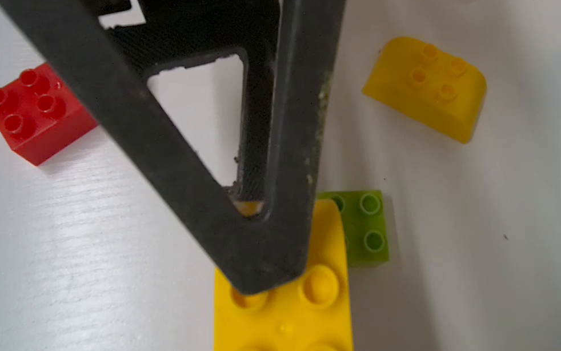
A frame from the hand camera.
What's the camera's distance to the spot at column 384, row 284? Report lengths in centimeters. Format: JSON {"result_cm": 18.3}
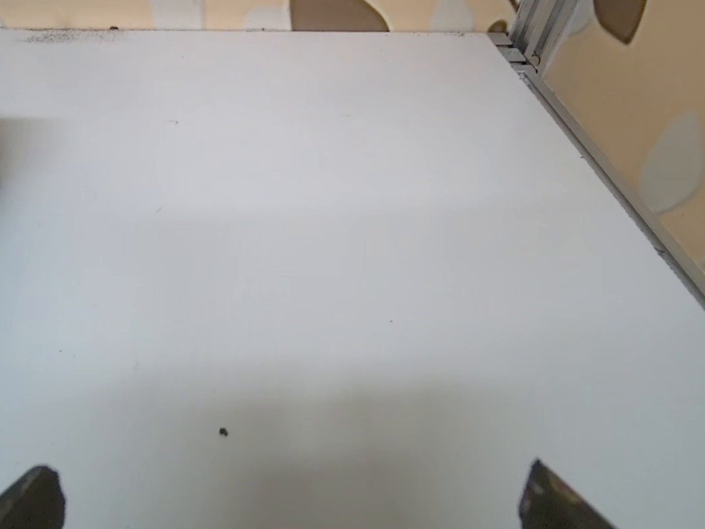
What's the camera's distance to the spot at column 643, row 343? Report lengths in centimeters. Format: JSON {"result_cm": 24.3}
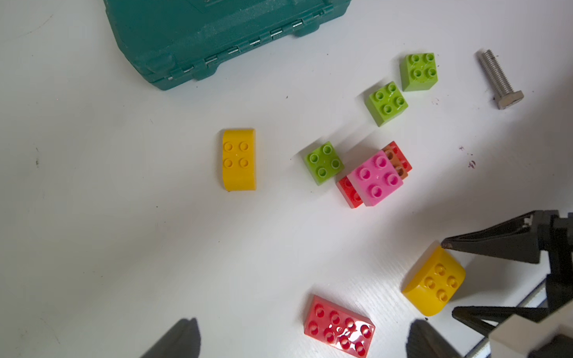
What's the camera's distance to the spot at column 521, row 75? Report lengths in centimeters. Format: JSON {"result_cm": 28.9}
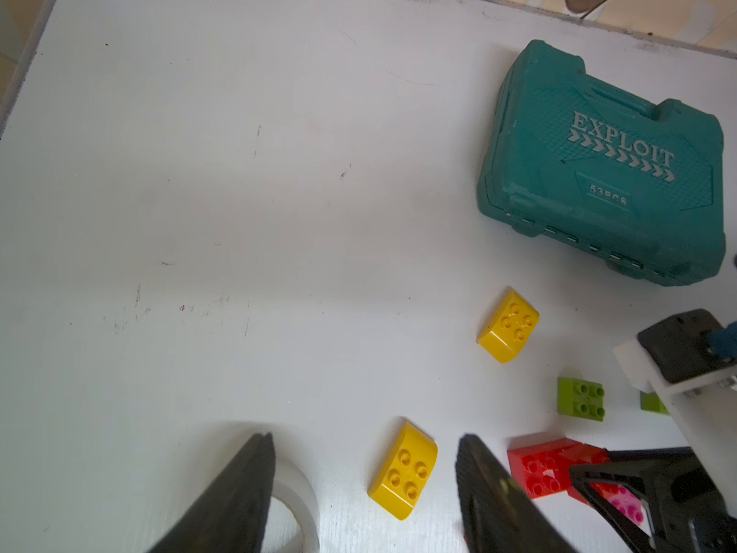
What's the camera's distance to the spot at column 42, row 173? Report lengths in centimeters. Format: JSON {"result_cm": 27.6}
